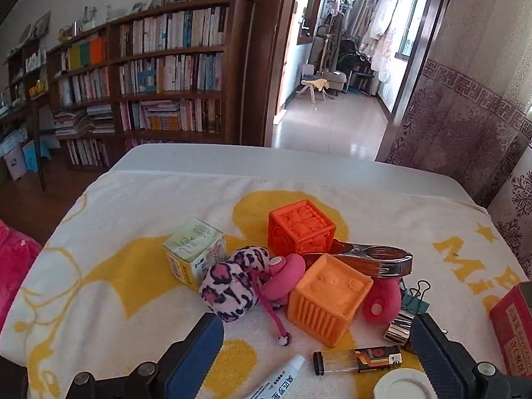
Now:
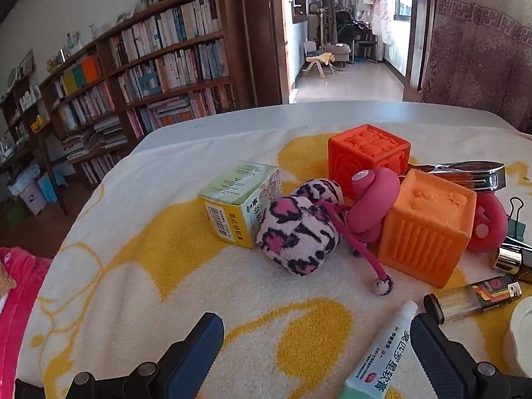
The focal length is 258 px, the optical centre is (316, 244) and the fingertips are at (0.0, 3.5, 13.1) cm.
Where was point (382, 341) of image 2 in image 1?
[272, 379]
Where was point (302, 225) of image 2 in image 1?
[230, 288]
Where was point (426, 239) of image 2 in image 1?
[318, 314]
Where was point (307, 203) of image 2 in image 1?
[238, 270]
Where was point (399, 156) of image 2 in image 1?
[324, 235]
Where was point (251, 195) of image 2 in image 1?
[199, 256]
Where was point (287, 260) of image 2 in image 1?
[216, 310]
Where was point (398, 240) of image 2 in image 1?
[299, 309]
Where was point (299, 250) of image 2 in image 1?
[225, 306]
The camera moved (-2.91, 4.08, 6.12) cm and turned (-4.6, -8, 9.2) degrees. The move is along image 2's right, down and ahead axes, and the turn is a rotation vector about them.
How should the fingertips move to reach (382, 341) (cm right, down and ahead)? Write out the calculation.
Same point in image 1: (272, 379)
Lens distortion: too large to triangulate
Depth by eye: about 13.4 cm
Right of the camera: about 3.7 cm
Down from the camera: about 5.5 cm
From the fingertips = (right, down, depth) - fingertips = (3.7, 5.5, 13.4) - (0.0, 3.5, 13.1) = (3.7, 2.0, 0.3) cm
Between the fingers? no
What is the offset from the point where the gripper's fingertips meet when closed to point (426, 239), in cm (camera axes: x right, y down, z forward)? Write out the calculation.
Same point in image 1: (318, 314)
Lens distortion: too large to triangulate
Depth by eye: about 14.9 cm
Right of the camera: about 6.8 cm
Down from the camera: about -0.3 cm
From the fingertips = (right, down, depth) - fingertips = (6.8, -0.3, 14.9) - (0.0, 3.5, 13.1) = (6.8, -3.8, 1.8) cm
Between the fingers? no
